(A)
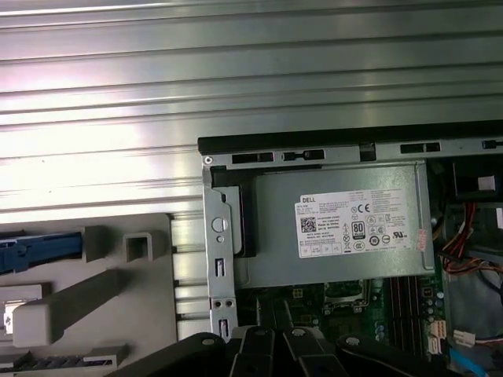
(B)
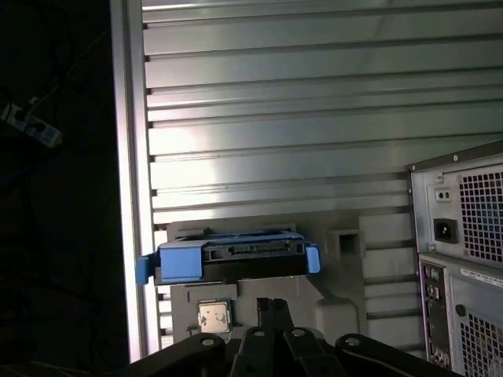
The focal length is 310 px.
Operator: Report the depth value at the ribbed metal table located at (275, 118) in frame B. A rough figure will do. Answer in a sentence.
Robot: Measured from the camera, the ribbed metal table located at (275, 118) in frame B is 36 cm away.
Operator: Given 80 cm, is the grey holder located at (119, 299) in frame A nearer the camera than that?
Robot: yes
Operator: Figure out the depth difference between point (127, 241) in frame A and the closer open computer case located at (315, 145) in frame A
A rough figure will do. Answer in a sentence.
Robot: From the camera, point (127, 241) in frame A is more distant than the open computer case located at (315, 145) in frame A by 12 cm.
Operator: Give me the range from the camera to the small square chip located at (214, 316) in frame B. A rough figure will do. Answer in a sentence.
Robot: From where the picture was taken, the small square chip located at (214, 316) in frame B is about 33 cm away.
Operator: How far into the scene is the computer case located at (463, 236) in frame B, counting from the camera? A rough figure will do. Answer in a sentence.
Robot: The depth at the computer case located at (463, 236) in frame B is 29 cm.
